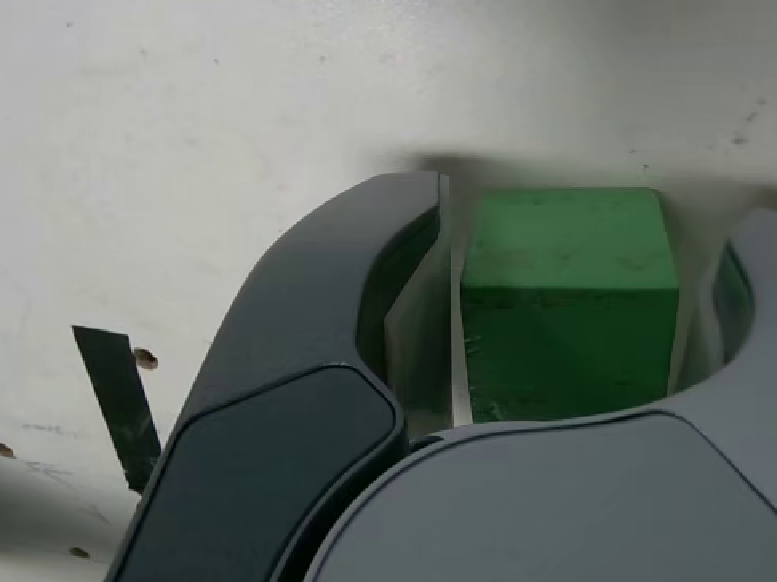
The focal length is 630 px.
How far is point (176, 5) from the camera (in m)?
0.134
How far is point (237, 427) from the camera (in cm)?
7.0
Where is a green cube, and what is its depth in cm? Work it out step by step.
Pixel: (568, 288)
Edge pixels: (463, 307), (679, 298)
Apparent size = √((679 − 463)² + (307 − 298)²) = 216 px
Actual size ≈ 3.7 cm
Distance from the camera = focal length × actual size ÷ apparent size = 630 × 3.7 ÷ 216 = 10.8 cm
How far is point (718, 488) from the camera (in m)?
0.056
